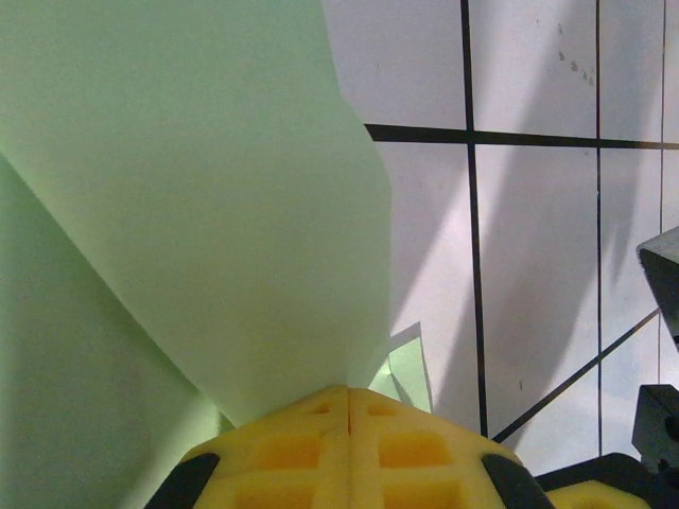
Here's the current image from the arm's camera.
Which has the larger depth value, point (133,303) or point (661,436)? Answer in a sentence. Depth comparison of point (133,303) and point (661,436): the farther is point (661,436).
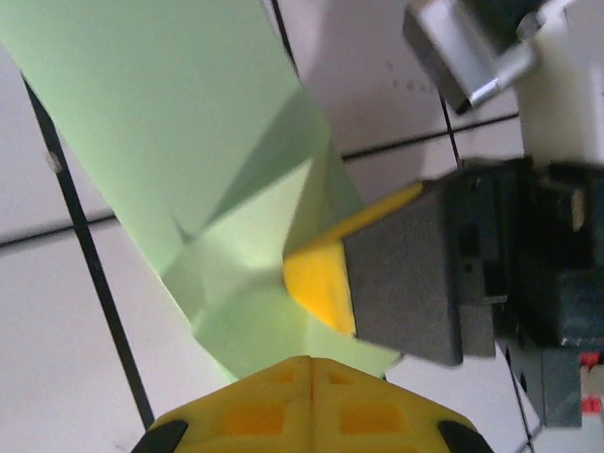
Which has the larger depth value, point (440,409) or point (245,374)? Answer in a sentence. Depth comparison of point (440,409) and point (245,374): the farther is point (245,374).
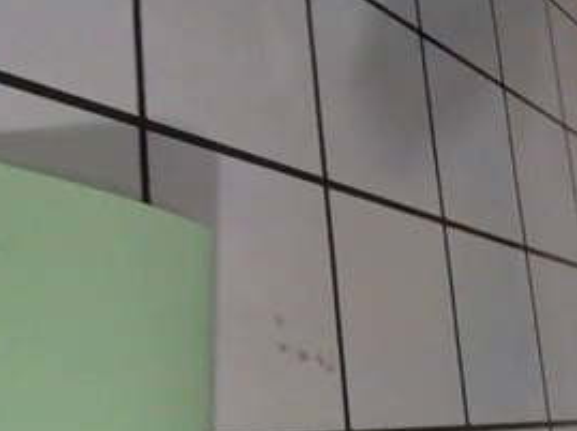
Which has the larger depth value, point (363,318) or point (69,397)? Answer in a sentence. Depth comparison of point (363,318) and point (69,397): the farther is point (363,318).
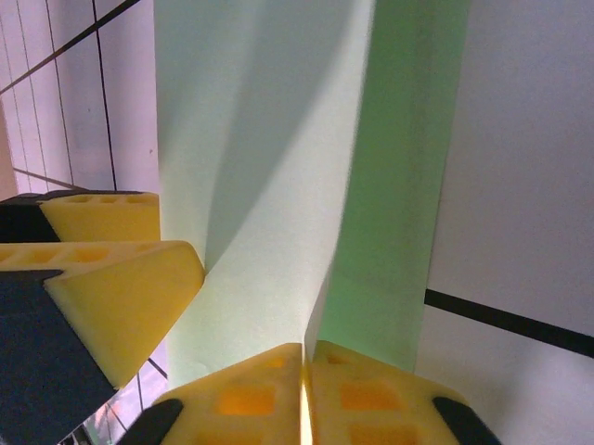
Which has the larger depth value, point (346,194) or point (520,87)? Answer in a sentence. Depth comparison of point (346,194) and point (520,87): the farther is point (346,194).
